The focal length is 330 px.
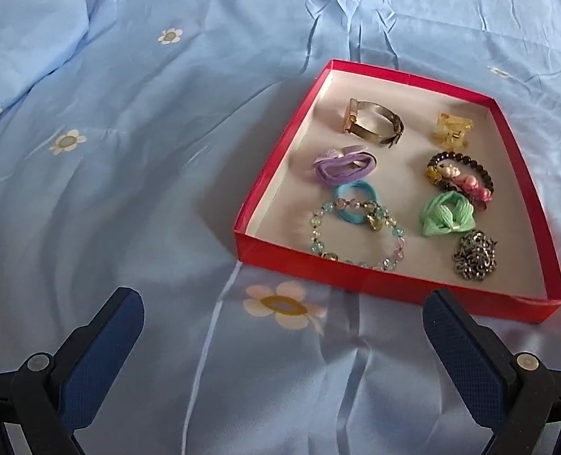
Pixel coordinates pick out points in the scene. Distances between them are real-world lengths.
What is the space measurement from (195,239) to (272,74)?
0.298 meters

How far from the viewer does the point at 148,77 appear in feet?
1.373

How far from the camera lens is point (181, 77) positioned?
1.340 feet

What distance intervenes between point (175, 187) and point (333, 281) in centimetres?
12.9

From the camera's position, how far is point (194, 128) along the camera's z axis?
0.295m

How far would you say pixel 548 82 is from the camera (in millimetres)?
407

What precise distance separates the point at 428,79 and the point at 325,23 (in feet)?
0.820

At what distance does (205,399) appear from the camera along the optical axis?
134mm

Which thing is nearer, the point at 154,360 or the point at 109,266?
the point at 154,360

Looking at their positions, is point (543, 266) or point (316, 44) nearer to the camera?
point (543, 266)

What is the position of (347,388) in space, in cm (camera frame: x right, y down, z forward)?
(3.1, 7.6, 14.1)

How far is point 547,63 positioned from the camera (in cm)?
42.1

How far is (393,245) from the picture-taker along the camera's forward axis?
21.2 cm

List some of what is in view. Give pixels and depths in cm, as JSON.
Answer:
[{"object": "red tray", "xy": [399, 287], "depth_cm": 17.2}, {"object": "blue bedsheet", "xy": [137, 57], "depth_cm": 47.1}]

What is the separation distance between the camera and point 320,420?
132 mm

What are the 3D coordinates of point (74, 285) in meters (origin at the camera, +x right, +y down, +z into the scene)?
(-0.149, 0.046, 0.206)

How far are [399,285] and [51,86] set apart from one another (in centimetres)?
58.9

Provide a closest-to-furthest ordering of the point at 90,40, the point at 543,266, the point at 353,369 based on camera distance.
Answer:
the point at 353,369 < the point at 543,266 < the point at 90,40
